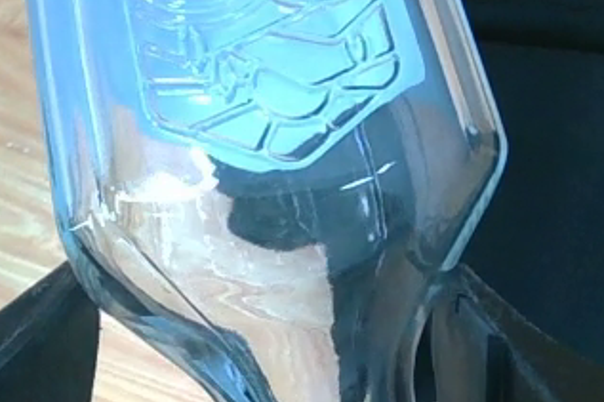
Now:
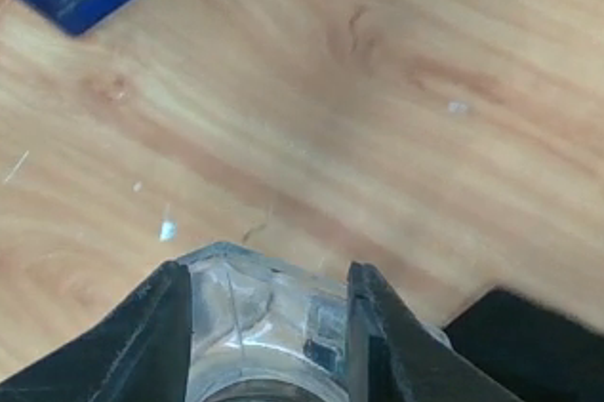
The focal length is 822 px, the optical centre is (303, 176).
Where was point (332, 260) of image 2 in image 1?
out of view
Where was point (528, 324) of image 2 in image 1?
out of view
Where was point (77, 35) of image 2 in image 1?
out of view
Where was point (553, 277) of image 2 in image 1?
out of view
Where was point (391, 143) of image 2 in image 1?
out of view
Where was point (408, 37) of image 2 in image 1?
out of view
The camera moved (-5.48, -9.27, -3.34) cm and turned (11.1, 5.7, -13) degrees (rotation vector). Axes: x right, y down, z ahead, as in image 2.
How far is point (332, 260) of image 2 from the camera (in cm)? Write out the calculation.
In image 1: out of view, so can't triangulate
Depth by eye ≈ 40.7 cm
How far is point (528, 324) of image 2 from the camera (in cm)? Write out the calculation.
In image 1: out of view, so can't triangulate
Depth by eye ≈ 36.1 cm
